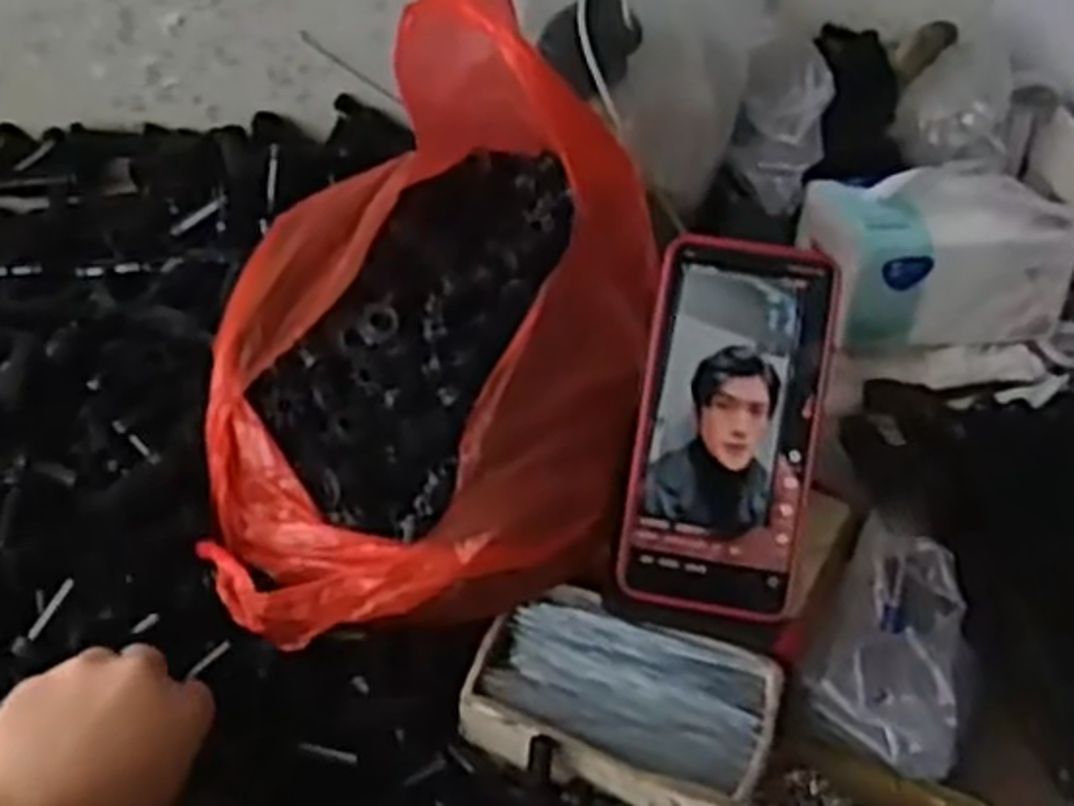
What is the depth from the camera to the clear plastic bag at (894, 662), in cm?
56.6
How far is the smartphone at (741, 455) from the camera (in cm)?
54.3
